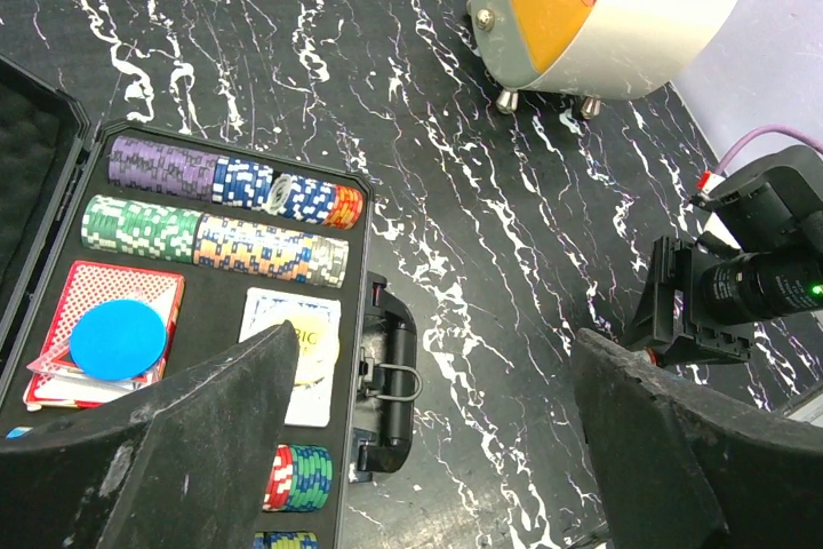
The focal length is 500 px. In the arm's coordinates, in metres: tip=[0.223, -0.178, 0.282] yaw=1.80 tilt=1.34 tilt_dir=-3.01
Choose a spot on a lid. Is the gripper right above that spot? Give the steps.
Lid: at (24, 120)
Where the gripper would land: (317, 433)
Gap right in the image ≈ -0.220 m
Gap up in the image ≈ 0.193 m
Image right, in the arm's axes = (cos(yaw), sin(yaw)) = (cos(1.80), sin(1.80)) = (-0.227, 0.974)
Image up, in the arm's axes = (-sin(yaw), cos(yaw)) = (-0.974, -0.227)
Move = gap right × image right + gap up × image up = -0.220 × (-0.227, 0.974) + 0.193 × (-0.974, -0.227) = (-0.138, -0.258) m
Goal = tip + move = (0.223, -0.178) + (-0.138, -0.258) = (0.085, -0.436) m
Distance to move = √((-0.138)² + (-0.258)²) = 0.293 m
Lined up (within 0.02 m)? 0.293 ≥ 0.02, so no
